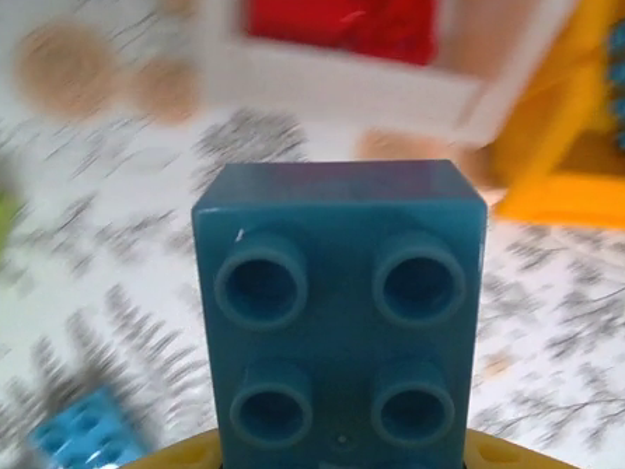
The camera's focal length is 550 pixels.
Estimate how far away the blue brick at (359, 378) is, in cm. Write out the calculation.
True span ~ 3.0 cm
Opposite edges: (213, 378), (470, 378)
Span in pixels = 470 - 213 = 257 px
Depth = focal length * true span / span in pixels = 550 * 3.0 / 257 = 6.4 cm
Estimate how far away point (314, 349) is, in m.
0.062
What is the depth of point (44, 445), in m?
0.213
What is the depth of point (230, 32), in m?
0.186
